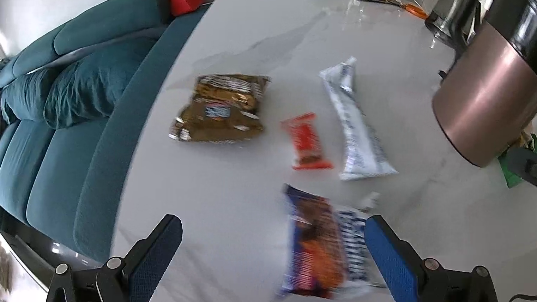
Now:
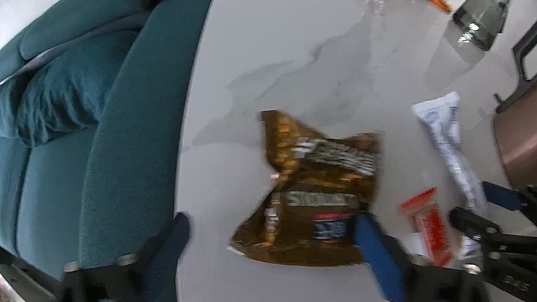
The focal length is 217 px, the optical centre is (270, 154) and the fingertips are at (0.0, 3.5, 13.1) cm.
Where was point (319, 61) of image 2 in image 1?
[254, 49]
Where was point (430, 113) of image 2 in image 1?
[327, 72]
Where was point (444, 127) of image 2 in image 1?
[332, 78]
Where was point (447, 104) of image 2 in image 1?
[342, 65]
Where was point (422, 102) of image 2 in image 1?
[328, 68]
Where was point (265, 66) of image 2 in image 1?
[217, 54]
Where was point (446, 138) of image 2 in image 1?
[333, 85]
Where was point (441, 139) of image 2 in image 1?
[329, 85]
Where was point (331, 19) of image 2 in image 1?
[280, 25]
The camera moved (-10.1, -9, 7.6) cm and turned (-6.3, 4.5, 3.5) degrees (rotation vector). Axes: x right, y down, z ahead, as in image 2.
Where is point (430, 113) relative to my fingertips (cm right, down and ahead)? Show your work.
In image 1: (327, 72)
Lens distortion: too large to triangulate
Estimated depth ≈ 15.5 cm
Right of the camera ≈ 14.5 cm
Down from the camera ≈ -3.7 cm
From the fingertips = (right, down, depth) - fingertips = (14.5, -3.7, 15.5) - (0.0, 3.5, 13.1) = (14.5, -7.2, 2.4) cm
Would closing now pinch that exact spot? no
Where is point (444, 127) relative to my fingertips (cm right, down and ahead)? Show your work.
In image 1: (332, 78)
Lens distortion: too large to triangulate
Estimated depth ≈ 14.2 cm
Right of the camera ≈ 15.0 cm
Down from the camera ≈ -2.3 cm
From the fingertips = (right, down, depth) - fingertips = (15.0, -2.3, 14.2) - (0.0, 3.5, 13.1) = (15.0, -5.8, 1.1) cm
Would closing now pinch that exact spot? no
